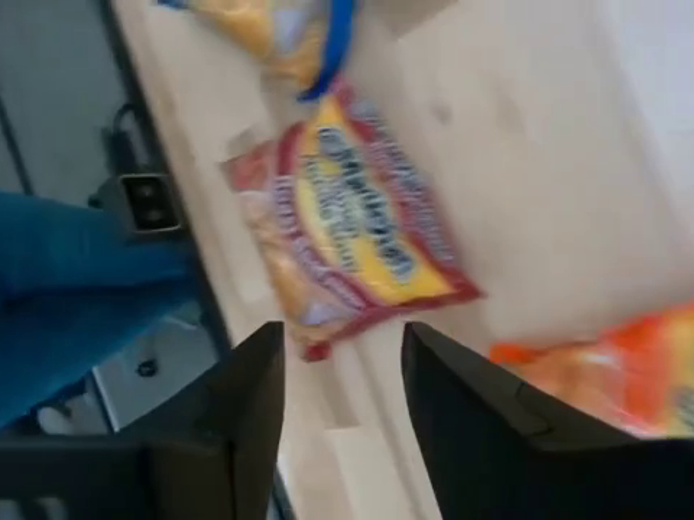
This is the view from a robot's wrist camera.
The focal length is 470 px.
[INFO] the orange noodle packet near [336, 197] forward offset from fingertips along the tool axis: 144 millimetres
